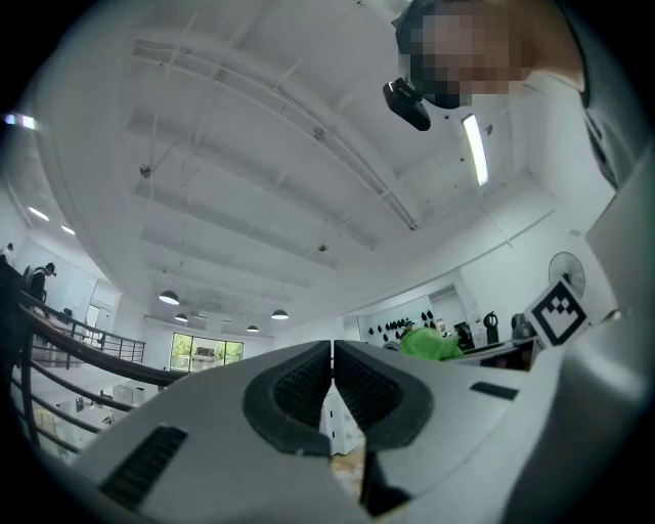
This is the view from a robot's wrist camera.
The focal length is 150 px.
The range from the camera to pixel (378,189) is 2.56m.
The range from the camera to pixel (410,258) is 3.56m.
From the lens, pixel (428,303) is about 4.60m away.
